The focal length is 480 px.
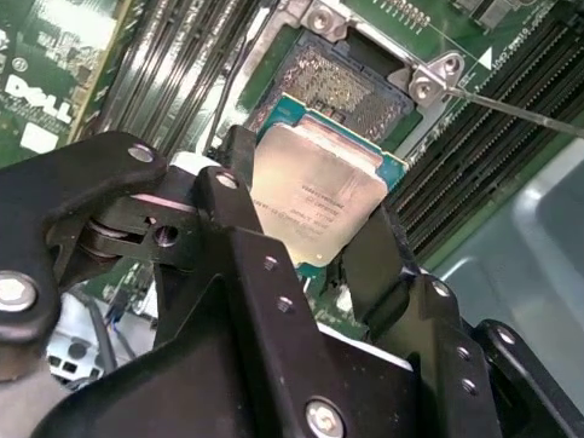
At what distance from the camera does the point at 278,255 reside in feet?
0.294

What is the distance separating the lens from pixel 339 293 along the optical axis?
0.739ft

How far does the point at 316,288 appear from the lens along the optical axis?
243mm

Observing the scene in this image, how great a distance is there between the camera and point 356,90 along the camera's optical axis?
0.184 m

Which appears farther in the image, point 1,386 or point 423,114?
point 423,114

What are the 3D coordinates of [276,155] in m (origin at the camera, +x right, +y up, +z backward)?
(-0.005, 0.018, -0.140)

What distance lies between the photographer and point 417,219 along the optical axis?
0.717 ft

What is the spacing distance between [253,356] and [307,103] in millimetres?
135

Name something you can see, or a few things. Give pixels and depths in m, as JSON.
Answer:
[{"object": "cpu", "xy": [316, 194], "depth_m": 0.147}, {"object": "open socket", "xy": [352, 80], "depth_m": 0.181}]

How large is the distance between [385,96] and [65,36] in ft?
0.398

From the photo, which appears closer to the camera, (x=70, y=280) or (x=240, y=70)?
(x=70, y=280)

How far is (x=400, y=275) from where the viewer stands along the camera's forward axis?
0.127 meters

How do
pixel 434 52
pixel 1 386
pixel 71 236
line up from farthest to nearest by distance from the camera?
1. pixel 434 52
2. pixel 71 236
3. pixel 1 386

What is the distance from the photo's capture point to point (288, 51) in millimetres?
176

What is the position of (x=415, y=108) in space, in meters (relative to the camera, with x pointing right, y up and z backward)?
(0.048, 0.043, -0.190)

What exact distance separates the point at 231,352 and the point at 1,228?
38 mm

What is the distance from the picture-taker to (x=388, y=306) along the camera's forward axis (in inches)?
4.99

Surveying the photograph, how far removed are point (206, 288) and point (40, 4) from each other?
0.140 metres
